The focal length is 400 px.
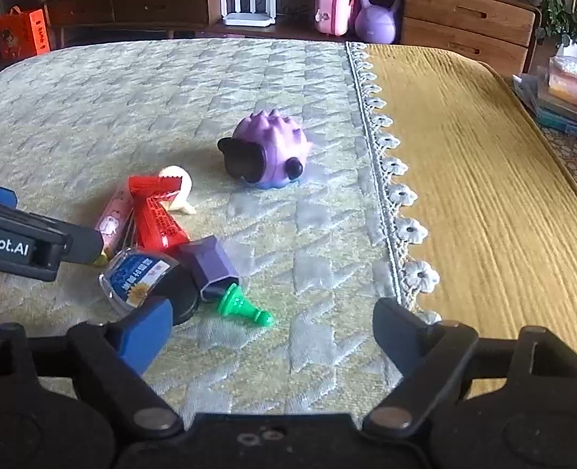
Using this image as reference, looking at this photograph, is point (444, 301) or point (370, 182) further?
point (370, 182)

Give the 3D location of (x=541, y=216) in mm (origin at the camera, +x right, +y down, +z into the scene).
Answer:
(185, -11, 252)

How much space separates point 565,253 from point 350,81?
0.276 metres

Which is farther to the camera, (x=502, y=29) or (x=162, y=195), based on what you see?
(x=502, y=29)

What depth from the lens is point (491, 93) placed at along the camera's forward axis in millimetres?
395

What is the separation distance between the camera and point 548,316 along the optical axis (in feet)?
0.625

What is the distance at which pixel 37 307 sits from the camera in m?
0.187

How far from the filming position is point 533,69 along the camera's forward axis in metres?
1.210

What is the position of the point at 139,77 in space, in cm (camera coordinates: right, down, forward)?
(-16.7, -17.4, 40.3)

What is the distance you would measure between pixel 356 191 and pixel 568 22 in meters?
1.439

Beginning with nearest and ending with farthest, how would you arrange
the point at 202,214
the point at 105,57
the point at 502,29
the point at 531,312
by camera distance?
the point at 531,312
the point at 202,214
the point at 105,57
the point at 502,29

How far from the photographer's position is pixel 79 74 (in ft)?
1.374

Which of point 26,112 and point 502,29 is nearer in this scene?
point 26,112

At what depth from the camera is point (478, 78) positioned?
41.8 centimetres

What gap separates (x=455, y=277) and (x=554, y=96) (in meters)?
0.296

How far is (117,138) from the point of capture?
1.025 feet

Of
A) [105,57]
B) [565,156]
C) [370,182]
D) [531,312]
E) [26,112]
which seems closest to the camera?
[531,312]

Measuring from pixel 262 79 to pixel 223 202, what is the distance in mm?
200

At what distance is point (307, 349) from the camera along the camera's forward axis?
0.591 feet

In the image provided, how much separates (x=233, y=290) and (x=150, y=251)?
0.171ft

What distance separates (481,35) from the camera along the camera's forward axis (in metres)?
1.213

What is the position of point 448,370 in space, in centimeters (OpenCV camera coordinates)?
(3.2, 2.7, 7.3)

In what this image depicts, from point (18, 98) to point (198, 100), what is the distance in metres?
0.244
